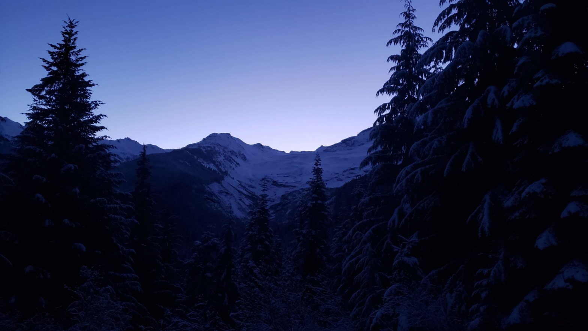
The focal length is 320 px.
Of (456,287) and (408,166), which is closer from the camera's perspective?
(456,287)

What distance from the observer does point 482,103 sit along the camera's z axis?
901 cm

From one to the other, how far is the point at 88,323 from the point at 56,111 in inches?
415

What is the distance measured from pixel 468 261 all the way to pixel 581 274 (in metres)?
3.48

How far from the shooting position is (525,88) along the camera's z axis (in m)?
7.46

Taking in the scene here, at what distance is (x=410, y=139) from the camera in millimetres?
14703

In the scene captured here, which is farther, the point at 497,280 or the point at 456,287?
the point at 456,287

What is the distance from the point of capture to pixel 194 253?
3356 cm

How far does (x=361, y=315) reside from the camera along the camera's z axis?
569 inches

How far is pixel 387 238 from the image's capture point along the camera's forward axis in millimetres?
14094

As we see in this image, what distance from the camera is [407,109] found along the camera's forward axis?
42.8ft

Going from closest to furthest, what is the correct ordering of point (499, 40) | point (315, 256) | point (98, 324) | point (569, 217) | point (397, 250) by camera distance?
point (569, 217)
point (98, 324)
point (499, 40)
point (397, 250)
point (315, 256)

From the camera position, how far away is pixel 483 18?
10547 millimetres

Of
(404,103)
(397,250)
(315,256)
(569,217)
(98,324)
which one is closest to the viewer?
(569,217)

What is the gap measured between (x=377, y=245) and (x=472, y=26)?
375 inches

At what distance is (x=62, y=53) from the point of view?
15.3 m

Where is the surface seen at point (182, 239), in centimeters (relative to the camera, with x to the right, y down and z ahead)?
(-1177, 779, 3397)

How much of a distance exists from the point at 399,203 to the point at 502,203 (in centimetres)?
751

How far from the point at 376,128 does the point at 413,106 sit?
12.5 ft

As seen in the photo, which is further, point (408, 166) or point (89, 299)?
point (408, 166)

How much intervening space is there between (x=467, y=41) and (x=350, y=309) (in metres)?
15.9

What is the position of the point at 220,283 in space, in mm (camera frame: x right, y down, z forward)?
(-5782, 9331, 25484)

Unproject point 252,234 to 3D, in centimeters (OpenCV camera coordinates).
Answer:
(-340, 559, 2627)
